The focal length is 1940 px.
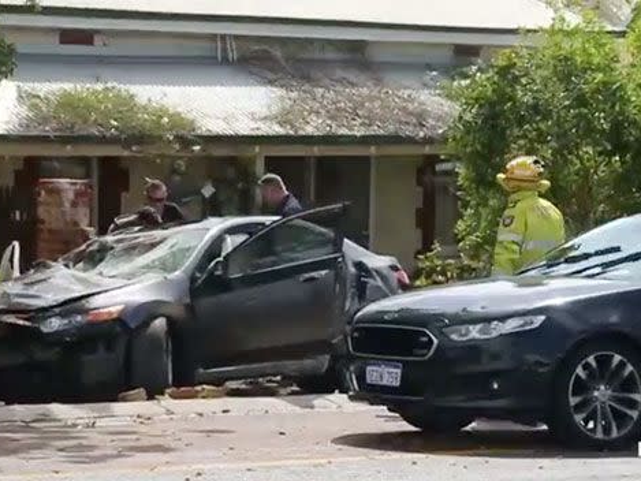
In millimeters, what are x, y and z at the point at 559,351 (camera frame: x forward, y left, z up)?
(11640, -1431, -666)

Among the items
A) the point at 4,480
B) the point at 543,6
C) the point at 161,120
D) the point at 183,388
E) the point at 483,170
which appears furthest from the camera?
the point at 543,6

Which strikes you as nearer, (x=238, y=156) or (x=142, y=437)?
(x=142, y=437)

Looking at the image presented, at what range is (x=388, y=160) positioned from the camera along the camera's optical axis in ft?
88.0

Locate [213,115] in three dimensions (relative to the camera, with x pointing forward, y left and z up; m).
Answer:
(23.89, 1.31, 1.54)

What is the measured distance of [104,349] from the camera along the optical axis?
14.6 metres

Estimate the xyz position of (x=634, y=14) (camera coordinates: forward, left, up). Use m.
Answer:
(24.89, -4.02, 2.89)

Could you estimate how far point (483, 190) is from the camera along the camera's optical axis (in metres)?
19.1

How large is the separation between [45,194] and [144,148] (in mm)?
2723

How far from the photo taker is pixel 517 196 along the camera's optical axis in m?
14.5

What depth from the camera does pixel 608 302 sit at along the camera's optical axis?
38.9 feet

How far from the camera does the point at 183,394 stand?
49.5 ft

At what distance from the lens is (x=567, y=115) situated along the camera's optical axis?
18.5m

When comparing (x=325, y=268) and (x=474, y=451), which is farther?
(x=325, y=268)

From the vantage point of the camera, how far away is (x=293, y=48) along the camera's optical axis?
26.4m

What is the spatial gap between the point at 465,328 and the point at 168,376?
3808mm

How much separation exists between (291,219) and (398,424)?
2.77 meters

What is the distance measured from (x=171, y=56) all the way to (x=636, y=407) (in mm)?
14874

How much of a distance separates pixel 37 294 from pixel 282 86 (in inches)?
429

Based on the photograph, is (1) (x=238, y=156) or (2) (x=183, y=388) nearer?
(2) (x=183, y=388)

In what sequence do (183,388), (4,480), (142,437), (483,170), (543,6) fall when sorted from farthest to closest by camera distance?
(543,6), (483,170), (183,388), (142,437), (4,480)

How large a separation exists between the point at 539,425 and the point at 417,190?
15.0 m

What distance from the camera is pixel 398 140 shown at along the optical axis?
80.5 ft
